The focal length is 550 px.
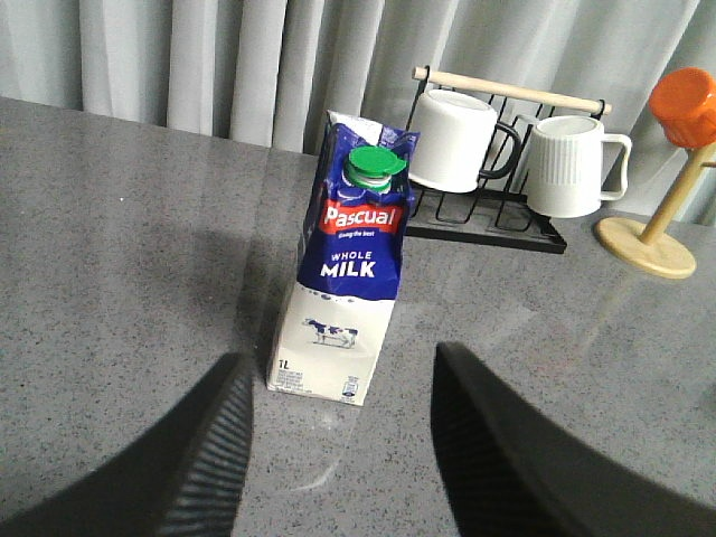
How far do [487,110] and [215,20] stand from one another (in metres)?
0.356

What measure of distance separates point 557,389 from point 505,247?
231 millimetres

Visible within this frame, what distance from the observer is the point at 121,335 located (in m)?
0.423

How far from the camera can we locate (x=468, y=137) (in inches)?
22.55

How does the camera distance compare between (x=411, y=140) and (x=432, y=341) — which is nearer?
(x=411, y=140)

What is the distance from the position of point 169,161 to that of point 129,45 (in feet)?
0.530

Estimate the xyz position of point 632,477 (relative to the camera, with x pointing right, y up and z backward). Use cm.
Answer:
(3.5, -3.0, -7.0)

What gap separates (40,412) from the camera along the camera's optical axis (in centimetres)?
35.5

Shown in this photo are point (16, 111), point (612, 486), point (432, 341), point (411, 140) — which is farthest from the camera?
point (16, 111)

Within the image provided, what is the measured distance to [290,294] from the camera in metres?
0.365

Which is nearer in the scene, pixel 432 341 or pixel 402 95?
pixel 432 341

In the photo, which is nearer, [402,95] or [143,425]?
[143,425]

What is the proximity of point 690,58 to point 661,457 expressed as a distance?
20.84 inches

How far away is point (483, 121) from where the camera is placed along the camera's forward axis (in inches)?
22.47

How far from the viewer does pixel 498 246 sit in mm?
680

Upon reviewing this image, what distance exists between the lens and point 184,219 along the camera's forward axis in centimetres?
56.9

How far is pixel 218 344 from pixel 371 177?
0.669ft

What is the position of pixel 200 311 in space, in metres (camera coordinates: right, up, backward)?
(-0.133, -0.057, -0.463)

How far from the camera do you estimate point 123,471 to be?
73 millimetres

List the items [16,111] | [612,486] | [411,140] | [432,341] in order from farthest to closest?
[16,111]
[432,341]
[411,140]
[612,486]

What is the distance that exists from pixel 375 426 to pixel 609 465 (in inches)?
13.86

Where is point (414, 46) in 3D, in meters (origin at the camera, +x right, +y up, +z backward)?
(0.072, 0.255, -0.712)

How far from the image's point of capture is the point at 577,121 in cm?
63.1
